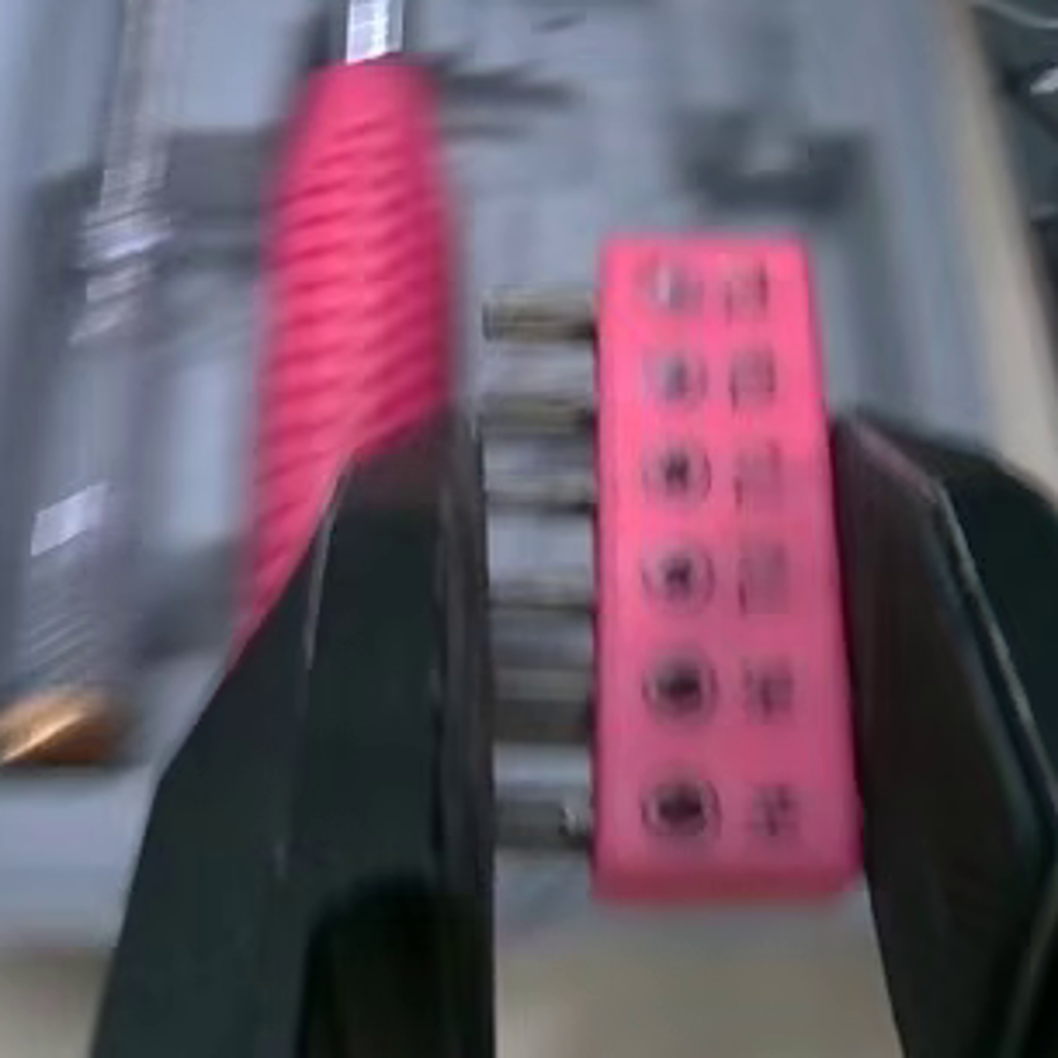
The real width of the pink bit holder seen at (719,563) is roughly 1.5 cm.
